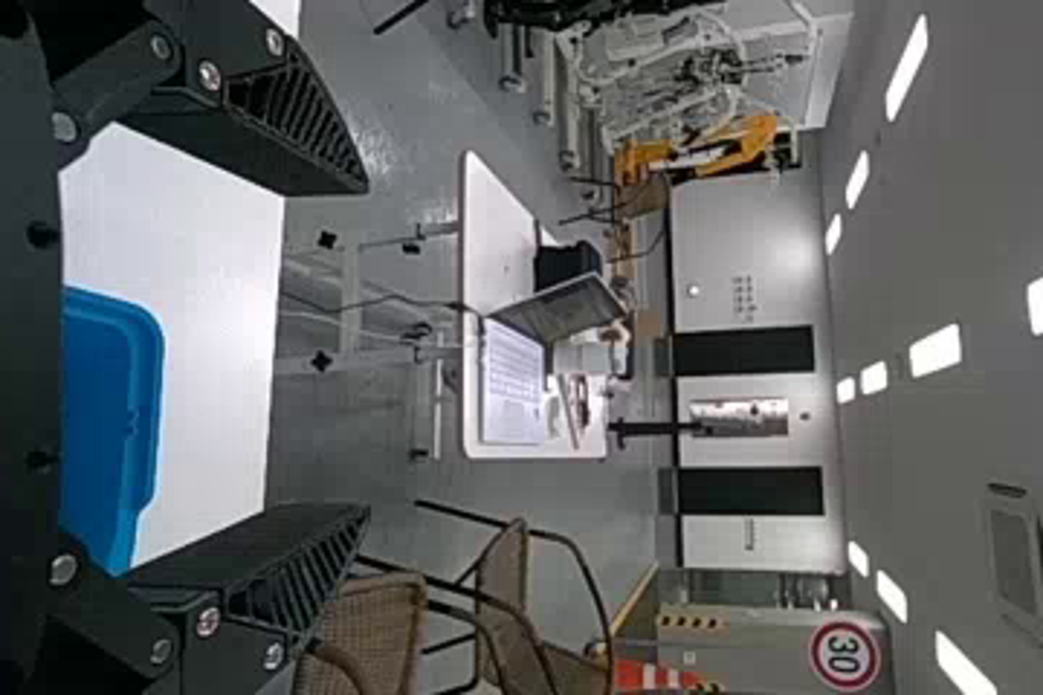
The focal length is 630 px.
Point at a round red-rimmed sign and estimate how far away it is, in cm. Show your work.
Position in the image: (847, 658)
Endpoints: (812, 655), (879, 655)
Size in the image = 879 − 812 = 67 px
Actual size ≈ 43.9 cm
Depth = focal length × actual size / size in the image = 630 × 43.9 / 67 = 412.8 cm
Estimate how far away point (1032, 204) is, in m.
3.286
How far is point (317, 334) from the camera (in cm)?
181.5
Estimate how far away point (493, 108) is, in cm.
331.4
